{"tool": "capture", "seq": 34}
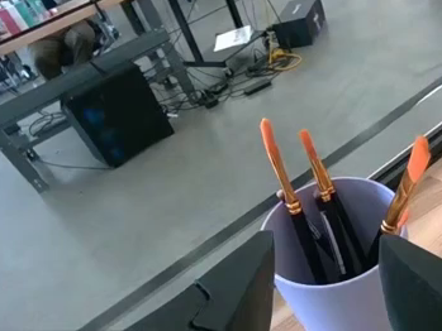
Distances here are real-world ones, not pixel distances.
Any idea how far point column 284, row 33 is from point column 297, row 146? About 1.39 m.
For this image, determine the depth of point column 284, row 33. About 3.09 m.
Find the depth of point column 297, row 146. About 2.04 m.
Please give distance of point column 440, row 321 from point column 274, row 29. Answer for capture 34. About 3.24 m.
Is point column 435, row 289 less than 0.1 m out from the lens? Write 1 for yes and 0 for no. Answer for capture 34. 1
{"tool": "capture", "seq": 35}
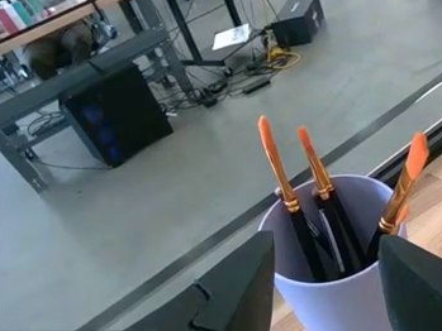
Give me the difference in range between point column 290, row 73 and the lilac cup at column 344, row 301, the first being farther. About 2.54 m.
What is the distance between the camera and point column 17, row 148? About 2.68 m.
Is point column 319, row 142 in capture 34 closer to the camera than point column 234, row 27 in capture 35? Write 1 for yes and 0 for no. 1
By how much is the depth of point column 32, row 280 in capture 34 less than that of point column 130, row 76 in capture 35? 0.43 m.
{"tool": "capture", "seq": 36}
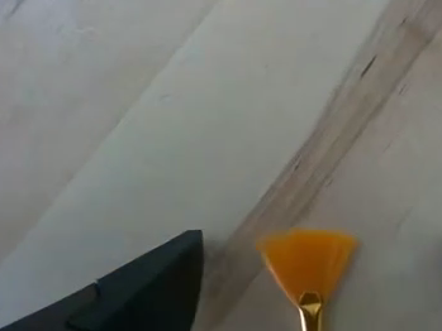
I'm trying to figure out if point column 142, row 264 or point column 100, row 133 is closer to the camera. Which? Point column 142, row 264.
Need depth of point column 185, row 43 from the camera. About 0.12 m.
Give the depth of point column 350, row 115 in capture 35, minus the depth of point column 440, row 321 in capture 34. 2.00 m.
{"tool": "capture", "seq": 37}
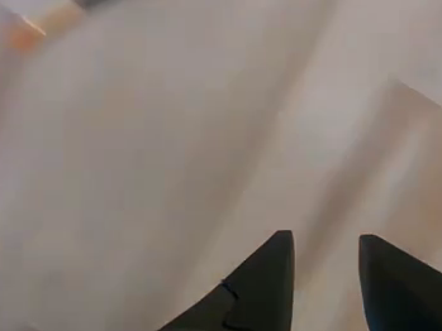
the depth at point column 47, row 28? About 0.26 m.
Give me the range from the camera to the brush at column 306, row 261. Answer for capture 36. About 0.11 m.
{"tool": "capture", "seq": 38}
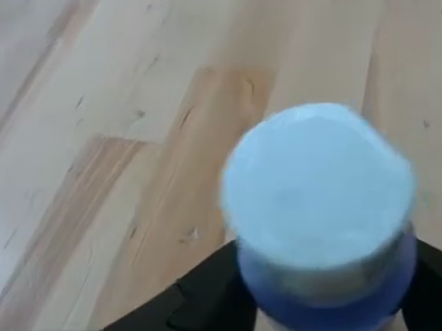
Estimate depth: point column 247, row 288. About 0.08 m.
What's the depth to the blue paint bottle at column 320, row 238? About 0.06 m.
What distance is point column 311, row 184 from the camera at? About 0.07 m.
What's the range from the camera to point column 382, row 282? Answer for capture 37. About 0.08 m.
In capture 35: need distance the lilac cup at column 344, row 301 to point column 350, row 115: About 2.01 m.
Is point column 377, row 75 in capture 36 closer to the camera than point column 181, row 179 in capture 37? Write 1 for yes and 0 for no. 1
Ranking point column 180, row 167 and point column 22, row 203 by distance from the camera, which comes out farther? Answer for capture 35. Point column 22, row 203.
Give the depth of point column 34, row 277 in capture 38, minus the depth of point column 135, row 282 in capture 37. -0.09 m.
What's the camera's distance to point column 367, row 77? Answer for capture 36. About 0.11 m.
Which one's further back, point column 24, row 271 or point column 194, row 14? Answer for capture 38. Point column 194, row 14.
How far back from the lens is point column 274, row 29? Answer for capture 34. About 3.11 m.
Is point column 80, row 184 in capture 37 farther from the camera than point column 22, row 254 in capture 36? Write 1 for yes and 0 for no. 1
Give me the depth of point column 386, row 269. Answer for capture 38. About 0.07 m.
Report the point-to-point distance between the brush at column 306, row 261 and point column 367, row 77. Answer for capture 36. About 0.05 m.
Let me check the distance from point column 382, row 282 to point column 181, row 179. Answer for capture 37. About 0.19 m.
